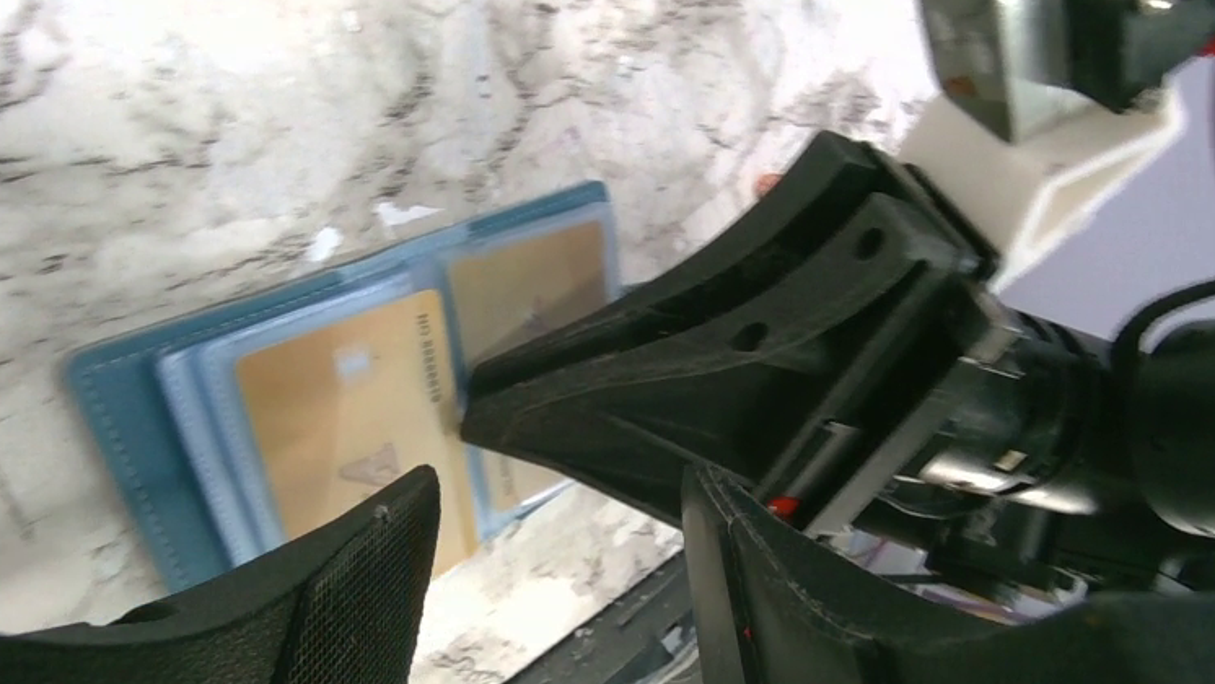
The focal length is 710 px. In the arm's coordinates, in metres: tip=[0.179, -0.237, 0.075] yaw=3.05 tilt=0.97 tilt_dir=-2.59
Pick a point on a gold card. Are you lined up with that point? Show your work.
Gold card: pixel (350, 399)
Going straight down, the gripper lands at: (396, 413)
Offset right in the picture ≈ -0.013 m
Offset up in the picture ≈ 0.007 m
Picture right, in the arm's axes = (cos(yaw), sin(yaw)) = (cos(3.05), sin(3.05)) = (-0.996, 0.091)
Picture up, in the arm's axes = (-sin(yaw), cos(yaw)) = (-0.091, -0.996)
Move = offset right × picture right + offset up × picture up = -0.013 × (-0.996, 0.091) + 0.007 × (-0.091, -0.996) = (0.012, -0.008) m
Target = tip + move = (0.179, -0.237) + (0.012, -0.008) = (0.191, -0.245) m
Distance to move = √(0.012² + (-0.008)²) = 0.014 m
Lined up (within 0.02 m)? 0.014 < 0.02, so yes
